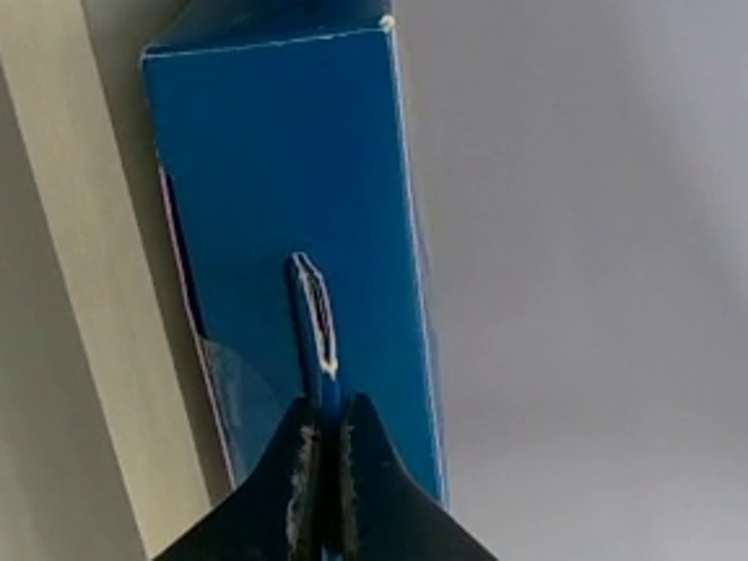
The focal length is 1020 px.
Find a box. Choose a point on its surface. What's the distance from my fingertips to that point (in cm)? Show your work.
Where the fingertips would meet: pixel (323, 417), depth ≈ 14.9 cm
Box: pixel (276, 76), depth ≈ 13.2 cm
Forward = object depth − fingertip depth = 13.2 − 14.9 = -1.7 cm
Right of the fingertips ≈ -0.6 cm
Down from the fingertips ≈ -4.6 cm
Straight-line distance = √(forward² + right² + down²) = √((-1.7)² + (-0.6)² + (-4.6)²) = 4.9 cm
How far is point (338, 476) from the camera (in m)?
0.111
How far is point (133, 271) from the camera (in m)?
0.163
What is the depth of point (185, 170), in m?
0.139
